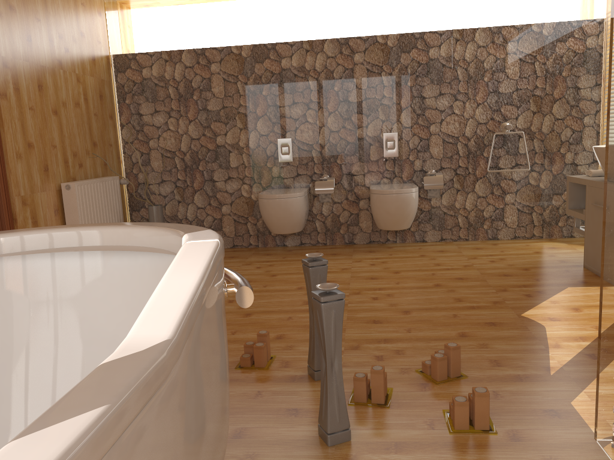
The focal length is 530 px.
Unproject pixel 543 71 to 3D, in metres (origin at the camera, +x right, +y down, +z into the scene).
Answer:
(1.86, -1.24, 4.17)

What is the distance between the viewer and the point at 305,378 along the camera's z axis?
2037 mm

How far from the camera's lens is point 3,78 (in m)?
3.16

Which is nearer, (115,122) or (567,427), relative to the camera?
(567,427)

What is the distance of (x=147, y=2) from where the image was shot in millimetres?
4401

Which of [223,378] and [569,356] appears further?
[569,356]

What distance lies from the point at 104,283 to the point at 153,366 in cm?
79

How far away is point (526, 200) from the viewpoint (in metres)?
4.35

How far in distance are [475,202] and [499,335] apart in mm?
2216

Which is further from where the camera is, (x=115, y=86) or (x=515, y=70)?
(x=115, y=86)

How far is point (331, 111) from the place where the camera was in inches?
173

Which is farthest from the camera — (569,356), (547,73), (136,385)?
(547,73)

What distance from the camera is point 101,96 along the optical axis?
434 centimetres

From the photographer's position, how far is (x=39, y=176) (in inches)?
137

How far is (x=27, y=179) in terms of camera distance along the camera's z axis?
335cm

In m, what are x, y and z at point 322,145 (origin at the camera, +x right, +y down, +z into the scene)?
(0.13, -0.71, 4.45)

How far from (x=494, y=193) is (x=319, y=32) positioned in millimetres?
1937

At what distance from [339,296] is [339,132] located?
307 centimetres

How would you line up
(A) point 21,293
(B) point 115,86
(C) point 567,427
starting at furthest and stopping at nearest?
(B) point 115,86
(C) point 567,427
(A) point 21,293

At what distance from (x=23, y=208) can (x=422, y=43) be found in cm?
314

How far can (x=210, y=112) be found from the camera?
4.50m

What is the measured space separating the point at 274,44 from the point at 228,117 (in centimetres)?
71

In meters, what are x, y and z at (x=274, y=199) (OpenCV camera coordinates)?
(-0.24, -0.23, 4.05)
